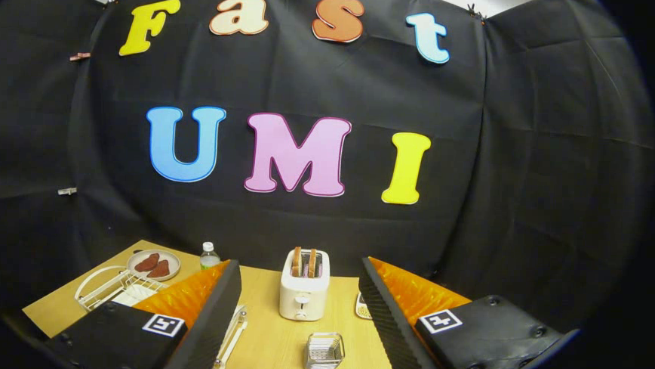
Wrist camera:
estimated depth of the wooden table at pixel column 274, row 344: 483 mm.
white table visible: No.
